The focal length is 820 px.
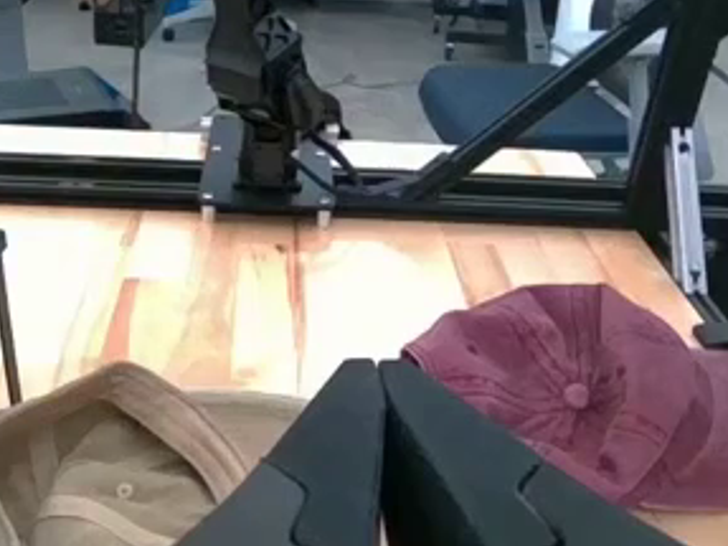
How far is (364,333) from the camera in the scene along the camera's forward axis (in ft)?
2.10

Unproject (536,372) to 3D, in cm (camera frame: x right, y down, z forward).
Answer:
(11.4, 6.6, 56.1)

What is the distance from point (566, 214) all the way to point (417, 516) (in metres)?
0.77

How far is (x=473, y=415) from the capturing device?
8.8 centimetres

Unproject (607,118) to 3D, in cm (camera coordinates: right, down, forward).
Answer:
(50.2, -32.2, 173.9)

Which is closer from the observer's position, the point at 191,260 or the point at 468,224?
the point at 191,260

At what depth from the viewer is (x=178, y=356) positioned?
1.935ft

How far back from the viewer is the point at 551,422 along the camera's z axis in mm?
525

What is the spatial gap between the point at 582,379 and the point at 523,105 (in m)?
0.31

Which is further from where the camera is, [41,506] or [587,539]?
[41,506]

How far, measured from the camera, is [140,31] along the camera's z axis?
222.2 cm

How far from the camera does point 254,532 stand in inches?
2.45

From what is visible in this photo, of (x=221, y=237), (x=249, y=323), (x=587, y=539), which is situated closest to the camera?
(x=587, y=539)

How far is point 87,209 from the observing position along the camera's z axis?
0.77 metres

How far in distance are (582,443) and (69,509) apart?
29.6 cm

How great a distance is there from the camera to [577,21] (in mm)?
2565

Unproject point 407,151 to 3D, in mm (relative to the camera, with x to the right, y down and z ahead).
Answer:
(47, -138, 937)

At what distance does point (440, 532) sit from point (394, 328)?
57.2 centimetres

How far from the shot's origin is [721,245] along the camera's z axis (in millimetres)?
840

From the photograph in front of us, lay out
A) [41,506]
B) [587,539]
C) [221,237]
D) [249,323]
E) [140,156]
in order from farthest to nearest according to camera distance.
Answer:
[140,156] → [221,237] → [249,323] → [41,506] → [587,539]

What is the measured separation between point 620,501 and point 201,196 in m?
0.46

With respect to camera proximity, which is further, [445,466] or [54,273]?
[54,273]

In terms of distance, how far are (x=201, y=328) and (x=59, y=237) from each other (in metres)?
0.19
